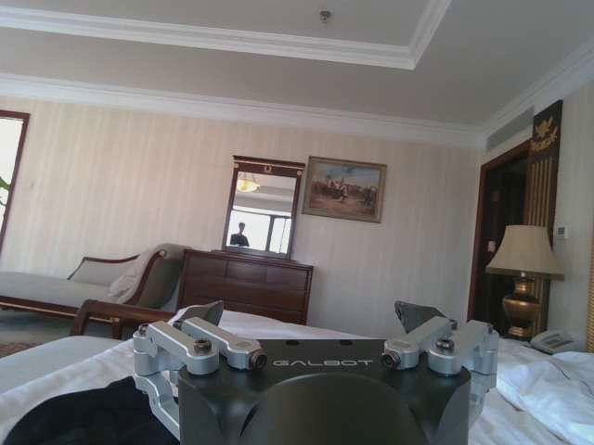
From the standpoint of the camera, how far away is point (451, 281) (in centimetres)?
353.8

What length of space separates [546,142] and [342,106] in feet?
5.775

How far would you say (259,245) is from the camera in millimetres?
3634

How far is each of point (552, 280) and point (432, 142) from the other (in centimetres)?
182.4

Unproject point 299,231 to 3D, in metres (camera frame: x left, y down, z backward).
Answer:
(-0.066, 0.062, -3.660)

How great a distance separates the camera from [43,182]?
12.465 ft

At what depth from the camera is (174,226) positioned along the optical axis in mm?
3711

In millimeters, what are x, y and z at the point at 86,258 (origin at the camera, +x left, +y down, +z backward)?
(2082, 334, -3649)

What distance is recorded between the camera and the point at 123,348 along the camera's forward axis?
3.334ft

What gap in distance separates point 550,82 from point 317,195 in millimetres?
2077

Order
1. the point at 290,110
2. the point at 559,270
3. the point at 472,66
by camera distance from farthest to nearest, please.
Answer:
the point at 290,110 → the point at 472,66 → the point at 559,270

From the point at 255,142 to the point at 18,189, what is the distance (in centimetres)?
256.2

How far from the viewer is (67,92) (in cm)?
388.5

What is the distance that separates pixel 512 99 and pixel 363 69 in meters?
1.316

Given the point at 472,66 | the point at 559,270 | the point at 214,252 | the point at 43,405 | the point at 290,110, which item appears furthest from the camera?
the point at 290,110

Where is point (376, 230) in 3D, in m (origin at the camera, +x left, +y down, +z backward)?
(-0.834, 0.052, -3.627)

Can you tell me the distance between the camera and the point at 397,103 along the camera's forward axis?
11.140ft

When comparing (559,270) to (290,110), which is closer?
(559,270)

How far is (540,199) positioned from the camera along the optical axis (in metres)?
2.550

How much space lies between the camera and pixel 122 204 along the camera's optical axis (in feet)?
12.312

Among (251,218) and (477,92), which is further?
(251,218)

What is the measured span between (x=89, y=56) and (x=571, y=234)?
400.6 centimetres
